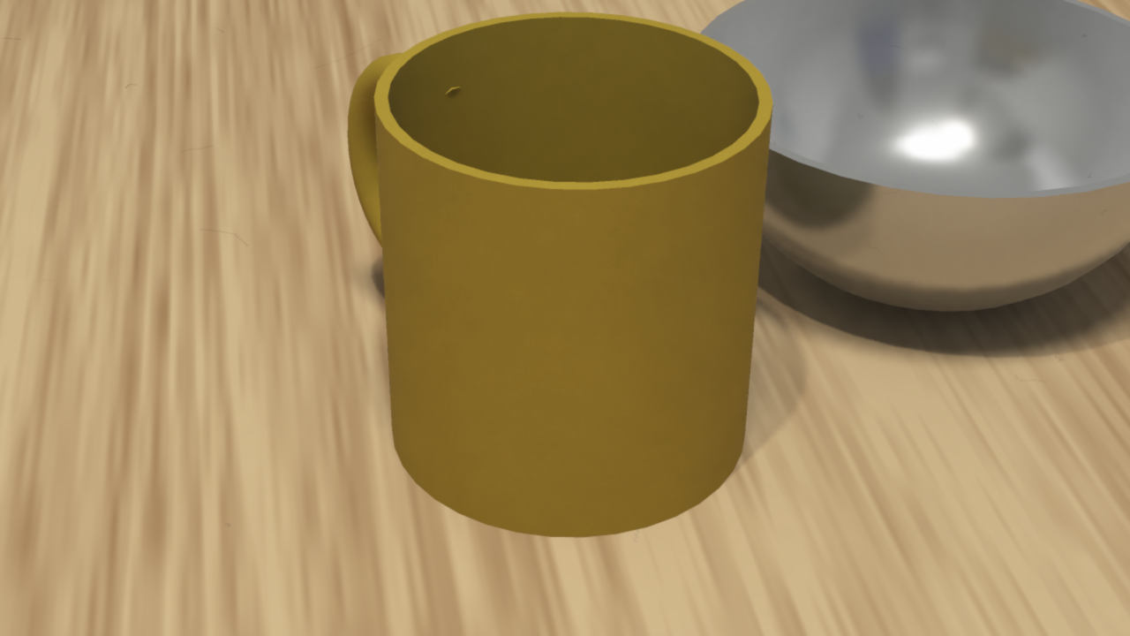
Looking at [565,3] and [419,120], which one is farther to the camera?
[565,3]

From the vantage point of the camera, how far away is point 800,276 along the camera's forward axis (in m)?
0.497

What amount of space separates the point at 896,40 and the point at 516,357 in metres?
0.219

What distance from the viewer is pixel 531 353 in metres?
0.375

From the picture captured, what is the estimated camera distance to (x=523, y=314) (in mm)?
370

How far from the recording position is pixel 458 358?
0.384m

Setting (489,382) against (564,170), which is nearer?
(489,382)

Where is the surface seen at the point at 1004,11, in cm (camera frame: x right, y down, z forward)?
(13.2, -9.2, 53.0)

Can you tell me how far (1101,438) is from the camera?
1.429 ft

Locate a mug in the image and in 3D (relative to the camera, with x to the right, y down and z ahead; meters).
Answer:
(566, 289), at (0.000, -0.006, 0.365)

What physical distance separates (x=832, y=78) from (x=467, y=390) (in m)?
0.203

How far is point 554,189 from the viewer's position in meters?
0.352

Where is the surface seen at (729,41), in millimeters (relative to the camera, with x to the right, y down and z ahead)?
(48, -80, 509)

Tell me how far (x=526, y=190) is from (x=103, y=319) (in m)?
0.171

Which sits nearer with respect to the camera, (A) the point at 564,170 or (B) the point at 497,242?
(B) the point at 497,242

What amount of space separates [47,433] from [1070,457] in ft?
0.824

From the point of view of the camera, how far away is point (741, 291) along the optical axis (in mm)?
391

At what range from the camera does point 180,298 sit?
19.06 inches
